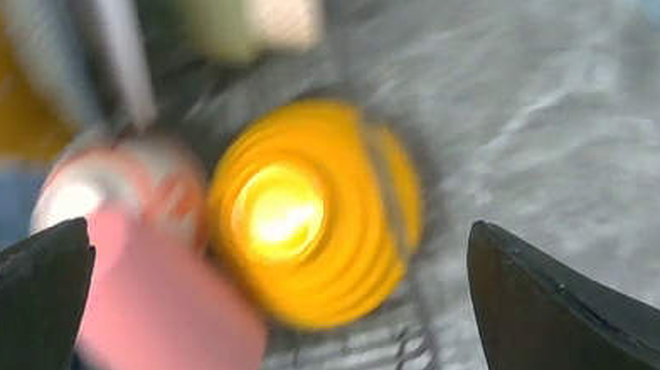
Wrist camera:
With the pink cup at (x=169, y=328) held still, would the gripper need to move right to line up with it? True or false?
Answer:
False.
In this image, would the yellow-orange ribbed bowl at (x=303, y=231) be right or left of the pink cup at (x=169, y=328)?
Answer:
right
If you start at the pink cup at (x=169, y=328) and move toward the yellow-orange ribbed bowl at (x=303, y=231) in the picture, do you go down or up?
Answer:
up
